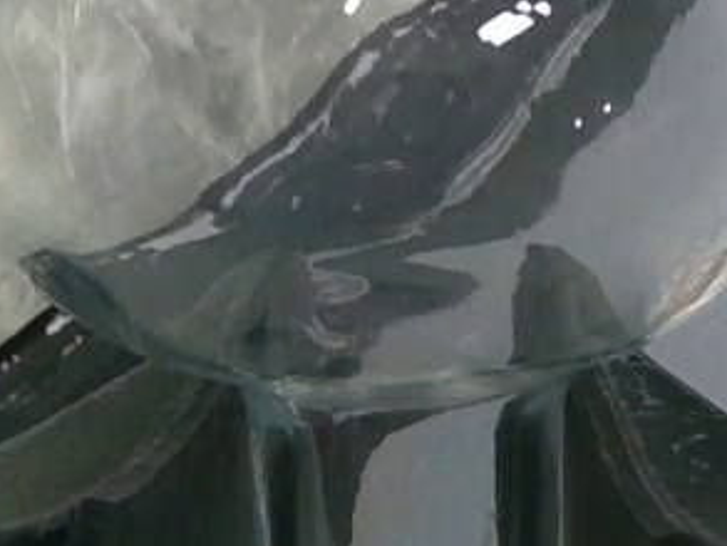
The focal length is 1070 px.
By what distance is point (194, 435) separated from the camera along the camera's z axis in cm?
8.9

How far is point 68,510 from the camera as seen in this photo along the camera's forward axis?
0.068 meters

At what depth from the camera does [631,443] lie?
0.281 ft

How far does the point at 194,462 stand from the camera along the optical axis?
8.8 cm

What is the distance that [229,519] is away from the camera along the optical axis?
102 millimetres

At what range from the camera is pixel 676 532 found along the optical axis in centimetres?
5.9

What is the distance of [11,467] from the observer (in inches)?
3.25

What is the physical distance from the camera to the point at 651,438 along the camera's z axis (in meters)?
0.087

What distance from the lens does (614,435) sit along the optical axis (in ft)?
0.287
